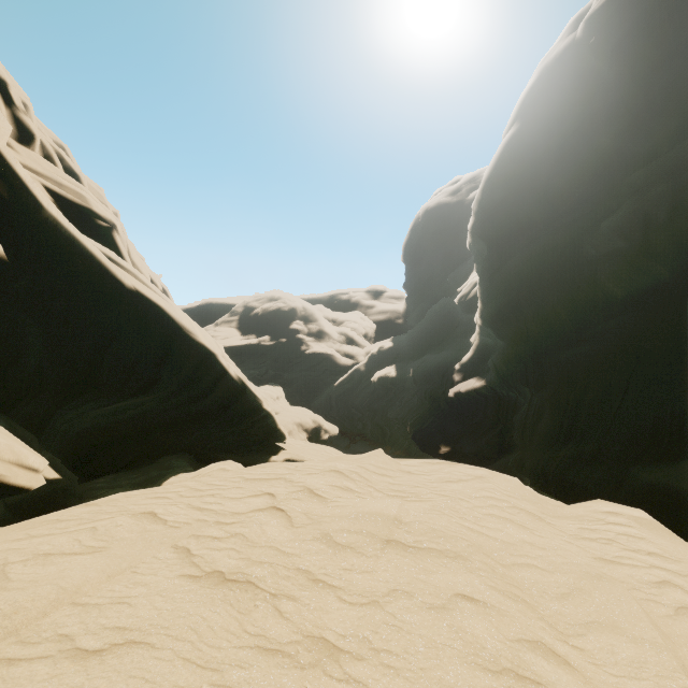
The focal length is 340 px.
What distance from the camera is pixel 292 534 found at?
3.28m

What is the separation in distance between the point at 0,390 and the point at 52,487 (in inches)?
95.6

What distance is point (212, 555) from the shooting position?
2.77 m

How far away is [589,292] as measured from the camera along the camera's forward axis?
20656 millimetres

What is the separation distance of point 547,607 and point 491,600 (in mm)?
639

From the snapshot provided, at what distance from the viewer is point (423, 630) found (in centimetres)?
232

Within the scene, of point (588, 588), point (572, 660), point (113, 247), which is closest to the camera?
point (572, 660)

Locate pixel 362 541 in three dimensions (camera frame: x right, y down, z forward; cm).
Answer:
(18, 189, 330)

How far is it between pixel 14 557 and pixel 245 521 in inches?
66.2

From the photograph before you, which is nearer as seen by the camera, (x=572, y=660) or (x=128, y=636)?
(x=128, y=636)

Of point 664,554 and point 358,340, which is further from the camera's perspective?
point 358,340

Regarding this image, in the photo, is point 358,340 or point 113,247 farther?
point 358,340

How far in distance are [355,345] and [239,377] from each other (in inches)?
2576

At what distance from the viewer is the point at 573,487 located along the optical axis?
56.3 ft

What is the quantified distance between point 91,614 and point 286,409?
47.9 meters

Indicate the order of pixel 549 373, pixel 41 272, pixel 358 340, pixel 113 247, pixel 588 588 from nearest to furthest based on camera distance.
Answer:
pixel 588 588 → pixel 41 272 → pixel 113 247 → pixel 549 373 → pixel 358 340

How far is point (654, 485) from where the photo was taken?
13.3m

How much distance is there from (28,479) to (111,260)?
21.0 ft

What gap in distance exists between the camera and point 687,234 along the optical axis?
50.7ft

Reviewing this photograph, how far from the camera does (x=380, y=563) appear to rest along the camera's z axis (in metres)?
3.04

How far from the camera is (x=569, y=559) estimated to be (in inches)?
144

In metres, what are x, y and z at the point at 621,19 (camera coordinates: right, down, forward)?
(14.57, -16.99, 18.03)

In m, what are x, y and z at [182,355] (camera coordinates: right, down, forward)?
(-5.34, 0.37, 11.34)
